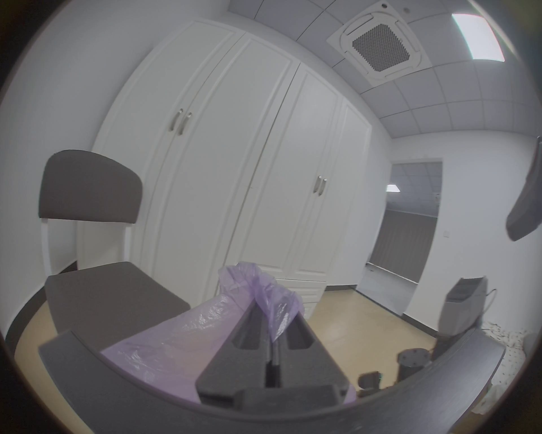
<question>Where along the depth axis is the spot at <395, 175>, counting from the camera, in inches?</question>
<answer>128.2</answer>
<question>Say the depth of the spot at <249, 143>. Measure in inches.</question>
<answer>25.4</answer>
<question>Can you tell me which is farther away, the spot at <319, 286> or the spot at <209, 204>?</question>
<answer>spot at <319, 286></answer>
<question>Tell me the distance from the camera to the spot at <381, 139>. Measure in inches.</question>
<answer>76.9</answer>
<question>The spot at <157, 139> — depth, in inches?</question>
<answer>18.9</answer>
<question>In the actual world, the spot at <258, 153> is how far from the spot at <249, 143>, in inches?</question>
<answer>2.4</answer>
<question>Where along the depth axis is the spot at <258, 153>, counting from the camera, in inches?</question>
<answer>26.3</answer>
